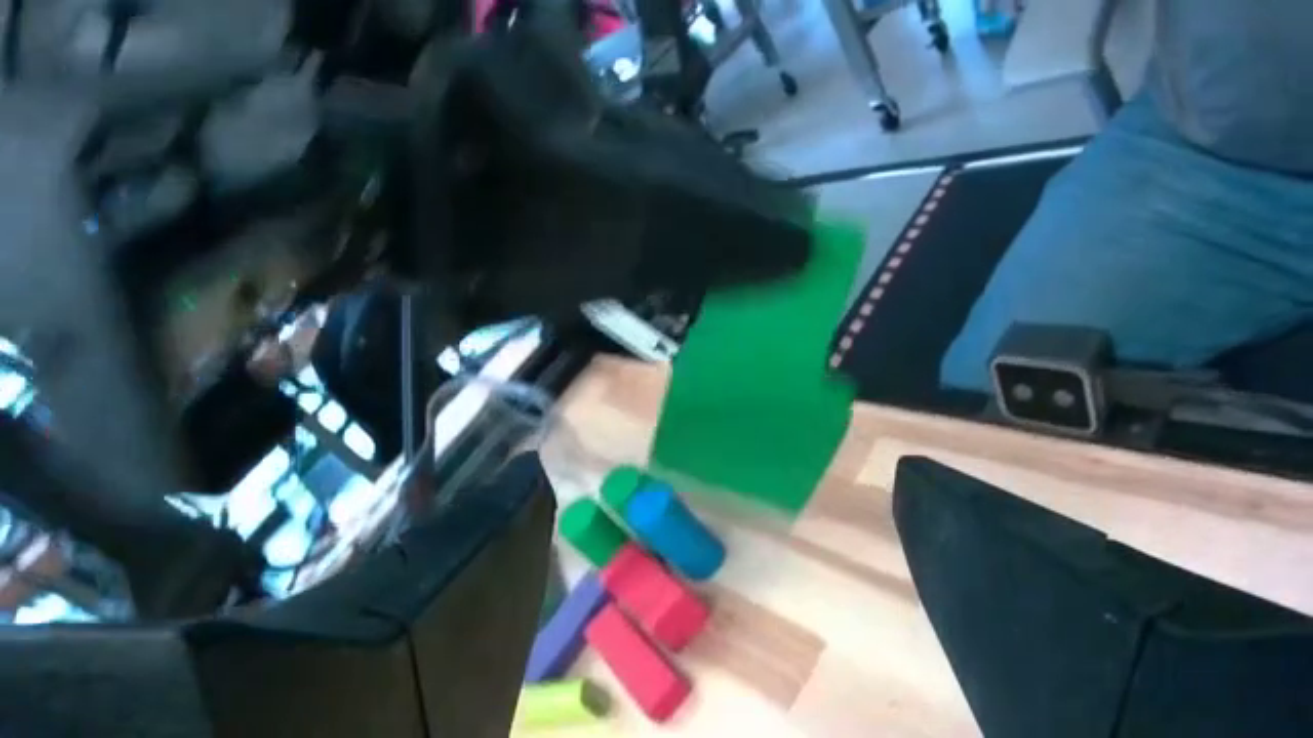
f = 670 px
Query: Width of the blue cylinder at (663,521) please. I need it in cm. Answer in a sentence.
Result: A grasp on the blue cylinder at (663,521) requires a jaw opening of about 3.0 cm.
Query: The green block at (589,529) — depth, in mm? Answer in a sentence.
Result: The camera is separated from the green block at (589,529) by 383 mm.
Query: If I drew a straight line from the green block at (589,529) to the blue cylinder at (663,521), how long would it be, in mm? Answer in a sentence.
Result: In the real scene, the green block at (589,529) and the blue cylinder at (663,521) are separated by 50 mm, point to point.
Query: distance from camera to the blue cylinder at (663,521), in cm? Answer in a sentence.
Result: Looking through the camera, the blue cylinder at (663,521) is about 36.0 cm away.
